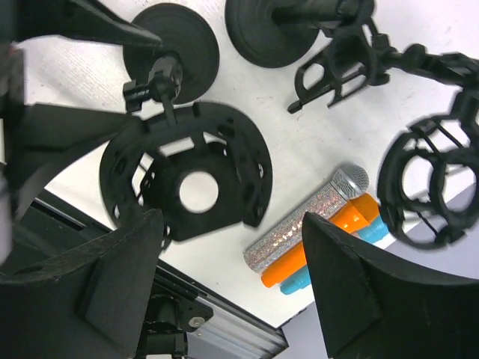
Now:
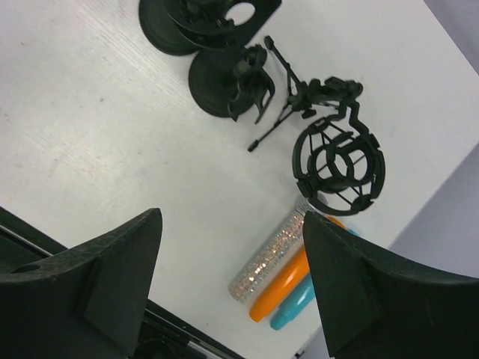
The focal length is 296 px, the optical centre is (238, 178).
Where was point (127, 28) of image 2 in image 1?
out of view
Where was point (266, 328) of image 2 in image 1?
[276, 292]
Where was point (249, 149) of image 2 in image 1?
[290, 111]
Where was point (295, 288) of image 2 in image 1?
hidden
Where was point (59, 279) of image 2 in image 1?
on the gripper
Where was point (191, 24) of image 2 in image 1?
out of view
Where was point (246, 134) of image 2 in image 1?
[288, 91]
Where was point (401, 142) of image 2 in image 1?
hidden
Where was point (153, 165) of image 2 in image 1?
hidden
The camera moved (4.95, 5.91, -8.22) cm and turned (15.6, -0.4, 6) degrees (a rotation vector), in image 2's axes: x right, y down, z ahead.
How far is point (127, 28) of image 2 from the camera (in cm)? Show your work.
Match in image 1: out of view, so can't triangulate
Depth: about 42.6 cm
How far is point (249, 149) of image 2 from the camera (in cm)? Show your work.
Match in image 1: (290, 111)
Lens distortion: small
Without the rotation = (290, 111) rotated by (-15.6, 0.4, -6) degrees = (288, 188)
Shift in x = 288 - 249 = 39 px
Pixels from centre = 288 - 238 = 50 px
Depth = (focal length * move right - pixels from centre * move ahead) / shift = (296 * 4.95 - 50 * (-8.22)) / 39 = (1465.2 - (-411)) / 39 = 1876.2 / 39 = 48.1 cm
